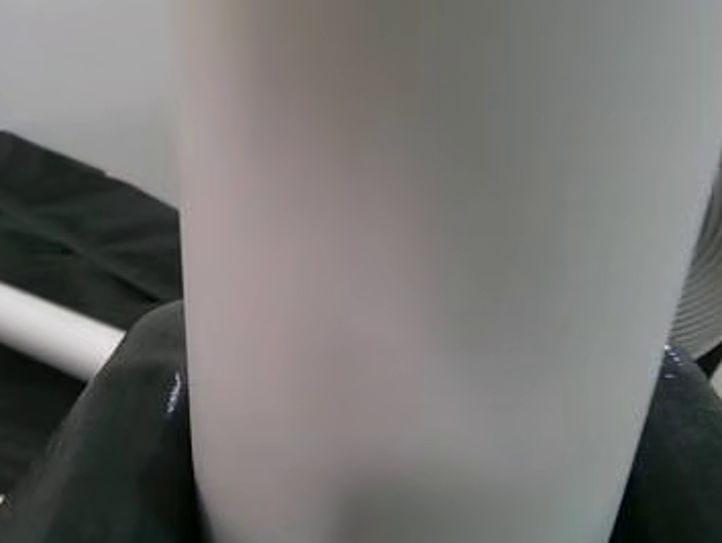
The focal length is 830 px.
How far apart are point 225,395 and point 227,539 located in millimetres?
12

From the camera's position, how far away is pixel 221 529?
0.061 m

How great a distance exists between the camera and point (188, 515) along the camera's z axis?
6.2 cm

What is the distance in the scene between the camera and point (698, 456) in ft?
0.210

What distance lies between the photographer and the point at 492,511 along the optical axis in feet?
0.184

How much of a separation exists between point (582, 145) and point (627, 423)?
2.0 cm

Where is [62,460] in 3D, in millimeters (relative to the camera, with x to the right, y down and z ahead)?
(-23, 14, 61)

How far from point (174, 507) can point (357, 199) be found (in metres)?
0.027

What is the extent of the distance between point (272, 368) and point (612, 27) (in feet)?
0.100

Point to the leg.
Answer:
(453, 184)

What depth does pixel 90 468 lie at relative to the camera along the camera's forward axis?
2.34 inches

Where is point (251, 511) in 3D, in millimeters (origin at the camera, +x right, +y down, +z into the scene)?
(-8, 17, 58)

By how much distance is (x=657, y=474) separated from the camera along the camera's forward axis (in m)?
0.064

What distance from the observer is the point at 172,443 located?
2.49 inches

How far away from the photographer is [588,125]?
0.054m
